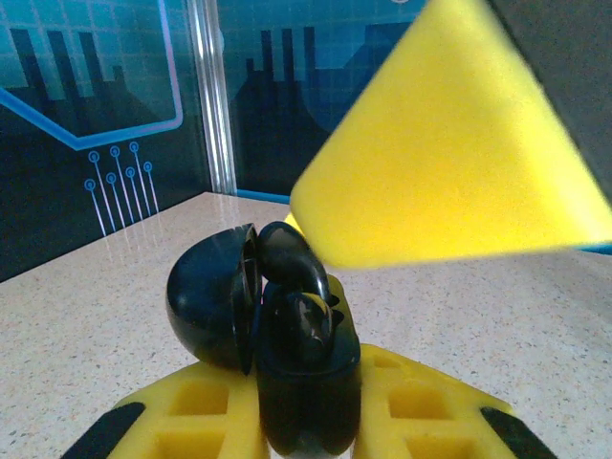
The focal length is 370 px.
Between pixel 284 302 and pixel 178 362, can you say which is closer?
pixel 284 302

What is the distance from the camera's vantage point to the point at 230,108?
750 mm

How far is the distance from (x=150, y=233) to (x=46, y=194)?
150mm

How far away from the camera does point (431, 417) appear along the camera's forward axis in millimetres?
67

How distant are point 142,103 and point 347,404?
672mm

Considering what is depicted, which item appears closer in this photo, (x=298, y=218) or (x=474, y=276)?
(x=298, y=218)

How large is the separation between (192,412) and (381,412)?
34 millimetres

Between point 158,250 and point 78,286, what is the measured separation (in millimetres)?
114

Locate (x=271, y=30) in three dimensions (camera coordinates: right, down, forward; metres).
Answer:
(-0.061, -0.348, 0.648)

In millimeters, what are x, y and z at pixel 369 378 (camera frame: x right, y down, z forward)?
(12, 28, 70)

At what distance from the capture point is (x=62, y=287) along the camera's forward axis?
1.502 feet

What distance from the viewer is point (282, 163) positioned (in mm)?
743

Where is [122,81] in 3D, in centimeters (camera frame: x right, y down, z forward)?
(-29.1, -23.4, 58.6)

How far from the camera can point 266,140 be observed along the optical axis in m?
0.739

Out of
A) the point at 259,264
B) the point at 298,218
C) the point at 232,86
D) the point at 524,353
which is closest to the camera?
the point at 298,218

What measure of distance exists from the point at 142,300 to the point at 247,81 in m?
0.467

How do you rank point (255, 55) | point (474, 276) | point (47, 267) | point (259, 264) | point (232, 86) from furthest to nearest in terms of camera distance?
1. point (232, 86)
2. point (255, 55)
3. point (47, 267)
4. point (474, 276)
5. point (259, 264)

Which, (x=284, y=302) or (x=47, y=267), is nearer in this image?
(x=284, y=302)

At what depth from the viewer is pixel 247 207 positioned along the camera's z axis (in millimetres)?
686

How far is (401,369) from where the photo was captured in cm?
7.2

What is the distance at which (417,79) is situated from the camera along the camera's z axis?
44mm

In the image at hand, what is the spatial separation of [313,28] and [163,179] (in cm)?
37.3

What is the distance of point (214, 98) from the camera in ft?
2.399
